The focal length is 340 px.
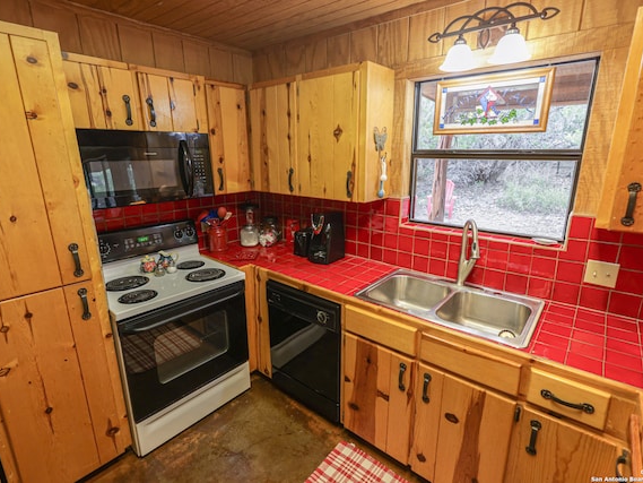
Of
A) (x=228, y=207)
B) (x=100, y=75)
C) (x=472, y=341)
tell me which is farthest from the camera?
(x=228, y=207)

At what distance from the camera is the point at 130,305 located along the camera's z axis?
163 cm

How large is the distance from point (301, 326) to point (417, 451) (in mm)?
858

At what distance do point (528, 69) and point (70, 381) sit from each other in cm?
255

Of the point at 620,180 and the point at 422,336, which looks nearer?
the point at 620,180

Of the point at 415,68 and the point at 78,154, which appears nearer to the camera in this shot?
the point at 78,154

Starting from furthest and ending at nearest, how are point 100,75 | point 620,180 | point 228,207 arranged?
point 228,207, point 100,75, point 620,180

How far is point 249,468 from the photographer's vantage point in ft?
5.74

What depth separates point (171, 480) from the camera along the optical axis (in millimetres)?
1691

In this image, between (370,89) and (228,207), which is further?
(228,207)

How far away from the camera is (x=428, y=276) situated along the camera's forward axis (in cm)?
198

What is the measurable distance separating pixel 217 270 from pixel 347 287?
815 millimetres

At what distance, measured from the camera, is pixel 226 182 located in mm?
2288

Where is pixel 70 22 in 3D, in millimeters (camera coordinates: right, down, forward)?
(-1304, -1141, 1781)

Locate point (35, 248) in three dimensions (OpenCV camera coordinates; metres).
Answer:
(-1.14, 0.03, 1.37)

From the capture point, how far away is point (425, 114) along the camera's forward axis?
1988 millimetres

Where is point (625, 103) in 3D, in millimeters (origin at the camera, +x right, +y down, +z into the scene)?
(992, -450, 1087)

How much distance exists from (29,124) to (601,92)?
7.45ft

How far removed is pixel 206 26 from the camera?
2074 millimetres

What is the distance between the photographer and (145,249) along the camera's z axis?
2165 mm

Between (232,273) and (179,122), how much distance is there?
940mm

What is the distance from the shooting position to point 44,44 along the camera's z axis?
4.17ft

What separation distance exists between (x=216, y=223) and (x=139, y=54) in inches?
44.1
